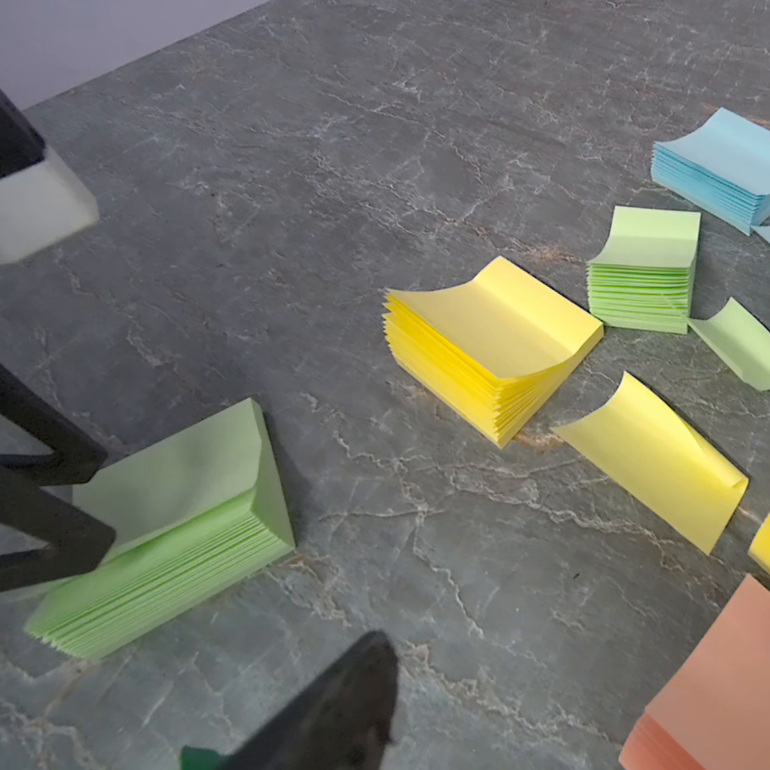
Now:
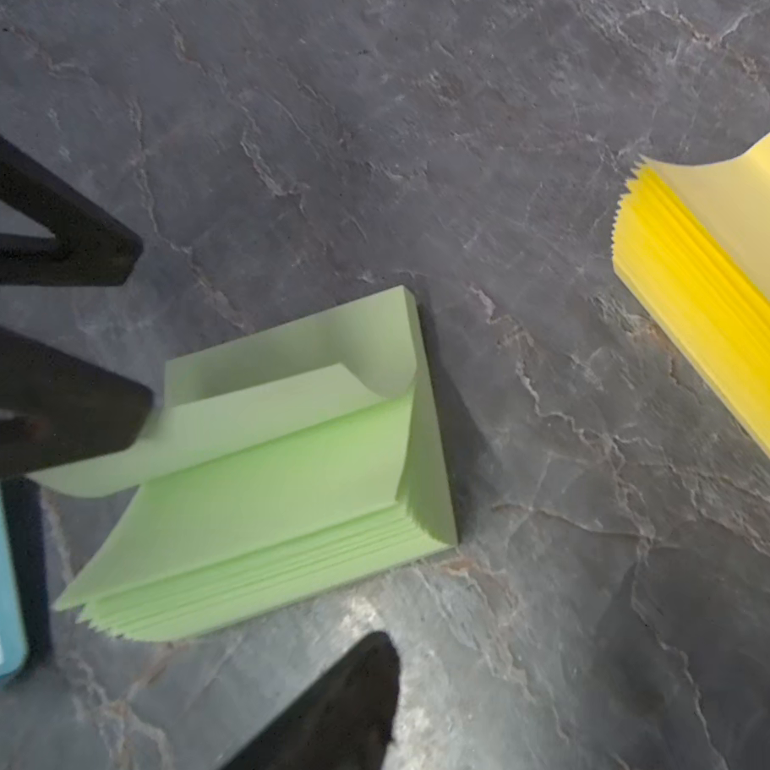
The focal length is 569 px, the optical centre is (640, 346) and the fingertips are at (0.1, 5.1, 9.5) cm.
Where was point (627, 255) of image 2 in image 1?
[400, 350]
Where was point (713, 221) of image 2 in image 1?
[438, 319]
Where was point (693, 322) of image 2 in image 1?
[442, 380]
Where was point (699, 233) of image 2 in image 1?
[428, 327]
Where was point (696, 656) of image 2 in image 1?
[456, 569]
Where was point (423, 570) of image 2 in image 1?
[271, 570]
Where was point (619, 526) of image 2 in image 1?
[404, 509]
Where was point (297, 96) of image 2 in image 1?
[170, 301]
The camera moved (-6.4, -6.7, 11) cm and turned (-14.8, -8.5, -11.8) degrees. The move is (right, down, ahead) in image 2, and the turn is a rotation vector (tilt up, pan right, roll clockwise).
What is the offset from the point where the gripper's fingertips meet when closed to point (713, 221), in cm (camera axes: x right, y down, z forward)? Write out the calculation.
In image 1: (438, 319)
Lens distortion: small
With the camera's turn undone = (438, 319) rotated by (14.8, 8.5, 11.8) degrees = (546, 138)
Parallax in x = 546 − 713 = -167 px
Pixels from centre = 546 − 640 = -94 px
Depth = (focal length × move right − pixels from centre × move ahead) ÷ parallax = (569 × (-6.4) − (-94) × 11) ÷ (-167) = (-3641.6 − (-1034)) ÷ (-167) = -2607.6 ÷ (-167) = 15.6 cm
Right of the camera ≈ 2.0 cm
Down from the camera ≈ -3.2 cm
Offset = (right, down, depth) − fingertips = (2.0, -3.2, 15.6) − (0.1, 5.1, 9.5) = (1.9, -8.3, 6.1) cm
Is that point where the fingertips would close? no
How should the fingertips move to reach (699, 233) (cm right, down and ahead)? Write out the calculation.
In image 1: (428, 327)
Lens distortion: small
With the camera's turn undone = (428, 327) rotated by (14.8, 8.5, 11.8) degrees = (535, 144)
Parallax in x = 535 − 699 = -164 px
Pixels from centre = 535 − 640 = -105 px
Depth = (focal length × move right − pixels from centre × move ahead) ÷ parallax = (569 × (-6.4) − (-105) × 11) ÷ (-164) = (-3641.6 − (-1155)) ÷ (-164) = -2486.6 ÷ (-164) = 15.2 cm
Right of the camera ≈ 1.6 cm
Down from the camera ≈ -2.8 cm
Offset = (right, down, depth) − fingertips = (1.6, -2.8, 15.2) − (0.1, 5.1, 9.5) = (1.5, -7.9, 5.7) cm
Is that point where the fingertips would close? no
